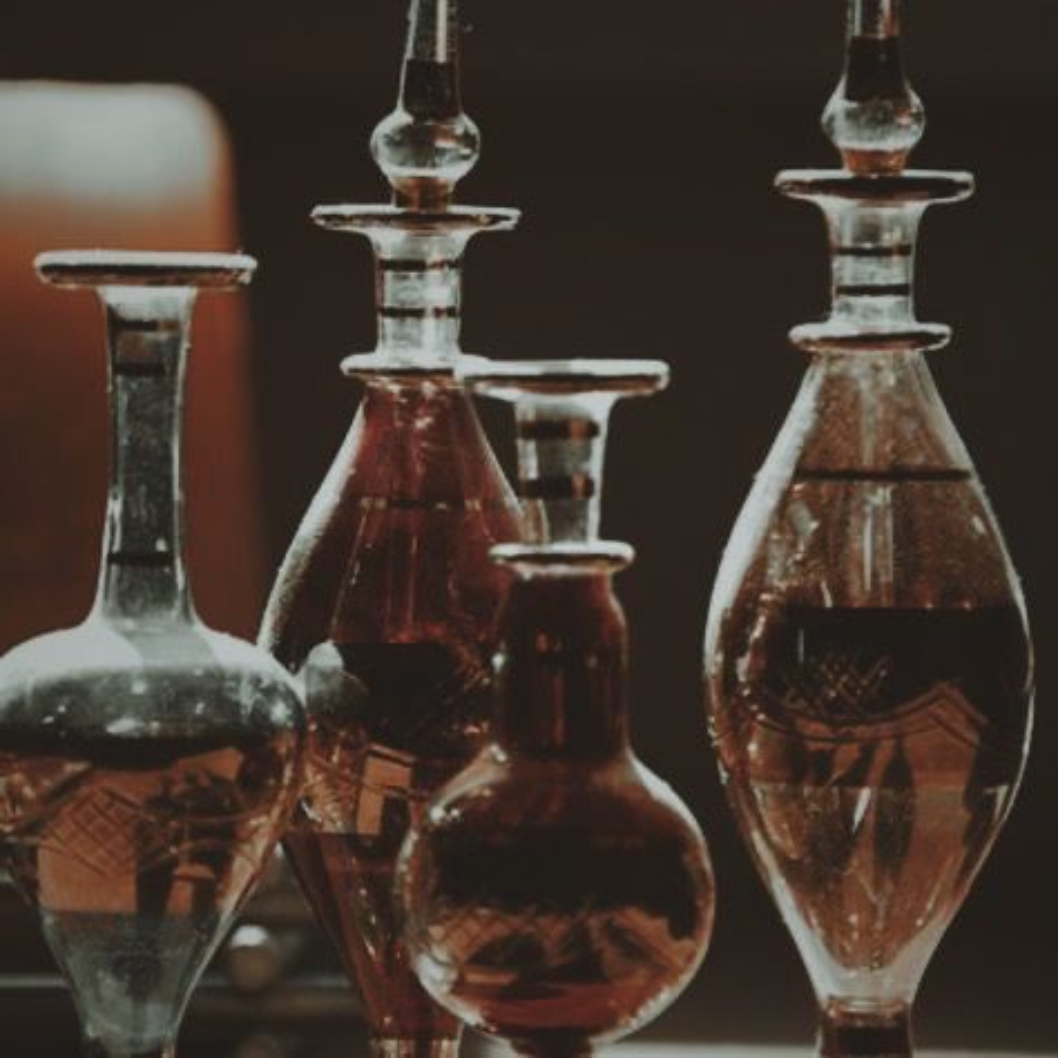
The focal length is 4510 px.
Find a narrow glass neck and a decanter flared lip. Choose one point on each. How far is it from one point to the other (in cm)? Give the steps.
Narrow glass neck: pixel (146, 454), depth: about 57.2 cm
Decanter flared lip: pixel (143, 268), depth: about 56.3 cm
Offset in the image plane: about 2.3 cm
Depth offset = 57.2 - 56.3 = 0.9 cm
Total distance = sqrt(offset in the image plane^2 + depth offset^2) = sqrt(2.3^2 + 0.9^2) = 2.5 cm
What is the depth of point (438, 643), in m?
0.587
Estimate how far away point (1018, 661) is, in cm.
58.3
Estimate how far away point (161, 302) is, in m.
0.569
